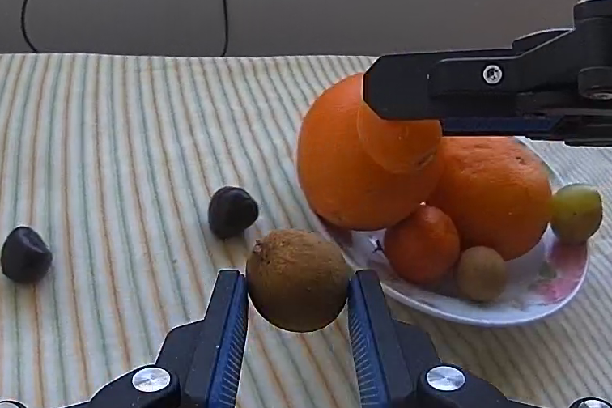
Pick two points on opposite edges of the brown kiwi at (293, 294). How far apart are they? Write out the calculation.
True span ≈ 2.6 cm
Opposite edges: (285, 330), (308, 230)
Span in pixels = √((308 - 285)² + (330 - 230)²) = 103 px
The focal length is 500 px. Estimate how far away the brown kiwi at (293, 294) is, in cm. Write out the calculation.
Distance from the camera = focal length · true span / span in pixels = 500 · 2.6 / 103 = 12.6 cm
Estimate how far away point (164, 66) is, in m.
0.346
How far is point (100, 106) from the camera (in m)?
0.294
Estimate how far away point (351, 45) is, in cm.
64.2
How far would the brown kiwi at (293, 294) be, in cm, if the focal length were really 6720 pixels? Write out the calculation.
Distance from the camera = focal length · true span / span in pixels = 6720 · 2.6 / 103 = 169.6 cm
